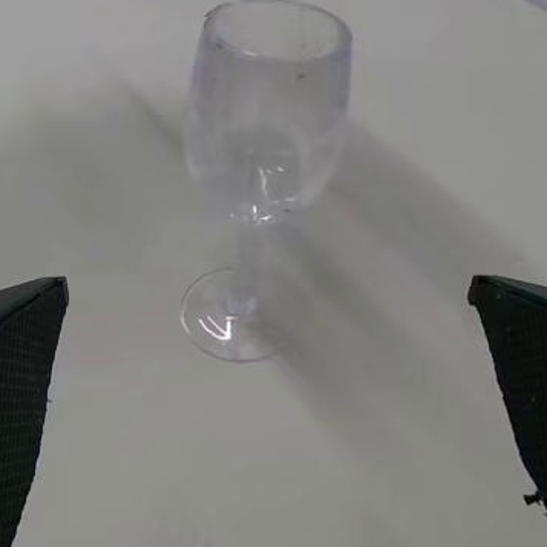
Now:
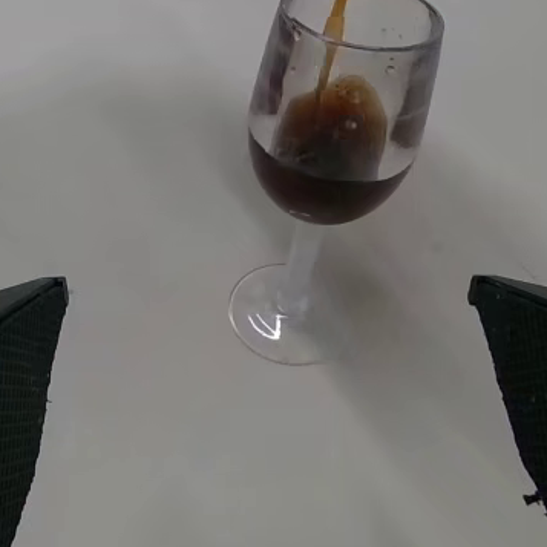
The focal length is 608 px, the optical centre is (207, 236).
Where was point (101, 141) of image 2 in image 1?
[57, 161]
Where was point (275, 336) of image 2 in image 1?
[225, 336]
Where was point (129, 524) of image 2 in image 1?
[89, 519]
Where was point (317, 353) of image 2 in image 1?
[267, 350]
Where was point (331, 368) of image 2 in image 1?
[280, 364]
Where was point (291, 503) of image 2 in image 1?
[244, 490]
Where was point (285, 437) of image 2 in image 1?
[237, 430]
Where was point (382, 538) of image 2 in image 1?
[329, 518]
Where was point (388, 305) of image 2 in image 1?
[332, 303]
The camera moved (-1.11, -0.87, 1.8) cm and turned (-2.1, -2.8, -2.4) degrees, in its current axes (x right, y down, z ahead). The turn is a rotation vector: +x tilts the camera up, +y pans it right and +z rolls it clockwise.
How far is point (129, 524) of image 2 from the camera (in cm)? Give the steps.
In image 1: (89, 519)
Lens distortion: small
Without the rotation = (89, 519) rotated by (2.1, 2.8, 2.4) degrees = (110, 486)
Parallax in y = 486 − 524 = -38 px
Pixels from centre = 486 − 236 = 250 px
Depth = (focal length × move down − pixels from centre × move ahead) / parallax = (608 × (-0.87) − 250 × 1.8) / (-38) = (-528.96 − 450) / (-38) = -978.96 / (-38) = 25.8 cm
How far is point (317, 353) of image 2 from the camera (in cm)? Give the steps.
In image 1: (267, 350)
Lens distortion: small
Without the rotation = (267, 350) rotated by (2.1, 2.8, 2.4) degrees = (292, 331)
Parallax in x = 292 − 317 = -25 px
Pixels from centre = 292 − 207 = 85 px
Depth = (focal length × move right − pixels from centre × move ahead) / parallax = (608 × (-1.11) − 85 × 1.8) / (-25) = (-674.88 − 153) / (-25) = -827.88 / (-25) = 33.1 cm
